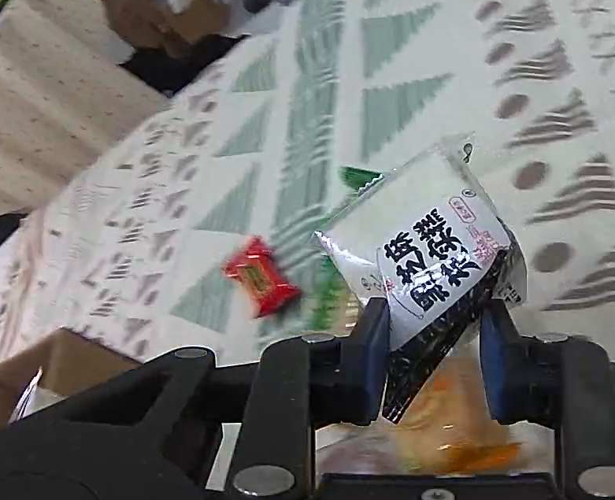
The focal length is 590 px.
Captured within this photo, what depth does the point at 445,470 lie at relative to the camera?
0.199 m

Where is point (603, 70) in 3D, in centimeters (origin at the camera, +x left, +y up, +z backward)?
(-14.1, 8.6, -24.8)

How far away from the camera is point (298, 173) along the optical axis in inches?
15.90

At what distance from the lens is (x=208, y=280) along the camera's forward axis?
1.376 ft

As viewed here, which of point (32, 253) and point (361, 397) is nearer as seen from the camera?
point (361, 397)

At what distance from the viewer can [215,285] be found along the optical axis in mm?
410

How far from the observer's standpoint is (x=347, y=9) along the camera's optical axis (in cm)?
47.1

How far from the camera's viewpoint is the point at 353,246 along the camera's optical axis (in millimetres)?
139

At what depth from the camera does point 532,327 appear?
222 millimetres

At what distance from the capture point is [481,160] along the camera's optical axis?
283 millimetres

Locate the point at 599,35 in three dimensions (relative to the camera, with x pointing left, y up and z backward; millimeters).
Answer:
(-147, 108, -258)

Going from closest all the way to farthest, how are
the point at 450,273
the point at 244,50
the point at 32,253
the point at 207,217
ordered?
the point at 450,273, the point at 207,217, the point at 244,50, the point at 32,253

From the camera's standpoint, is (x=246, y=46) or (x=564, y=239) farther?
(x=246, y=46)

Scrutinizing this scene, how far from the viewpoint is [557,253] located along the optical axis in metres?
0.229

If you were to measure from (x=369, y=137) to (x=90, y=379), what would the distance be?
0.221 m

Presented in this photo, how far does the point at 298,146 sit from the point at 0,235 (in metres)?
1.405

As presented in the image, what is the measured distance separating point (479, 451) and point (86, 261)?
553 millimetres

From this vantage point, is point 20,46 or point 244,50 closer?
point 244,50

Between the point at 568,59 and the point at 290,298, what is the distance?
0.204 m

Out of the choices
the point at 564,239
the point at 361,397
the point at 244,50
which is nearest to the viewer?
the point at 361,397

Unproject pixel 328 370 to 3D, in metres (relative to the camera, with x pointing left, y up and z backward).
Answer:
(-0.003, -0.020, -0.097)

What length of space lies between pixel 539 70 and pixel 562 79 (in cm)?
1.9

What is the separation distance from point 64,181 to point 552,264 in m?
0.954
